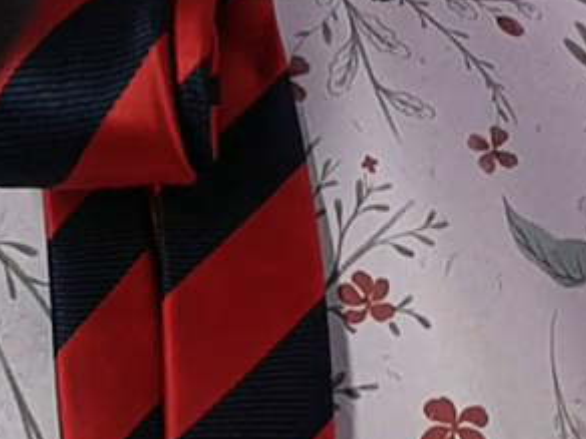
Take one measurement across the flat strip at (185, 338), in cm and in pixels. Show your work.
Physical size: about 5.9 cm
Opposite edges: (54, 366), (325, 309)
Size in the image = sqrt((325 - 54)^2 + (366 - 309)^2) = 277 px
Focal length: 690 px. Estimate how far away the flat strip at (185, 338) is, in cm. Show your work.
Distance from the camera = focal length * physical size / size in the image = 690 * 5.9 / 277 = 14.7 cm
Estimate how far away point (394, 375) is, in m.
0.144
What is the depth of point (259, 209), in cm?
14.9
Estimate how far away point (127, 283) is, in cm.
14.9
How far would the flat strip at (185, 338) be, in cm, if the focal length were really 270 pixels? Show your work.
Distance from the camera = focal length * physical size / size in the image = 270 * 5.9 / 277 = 5.8 cm
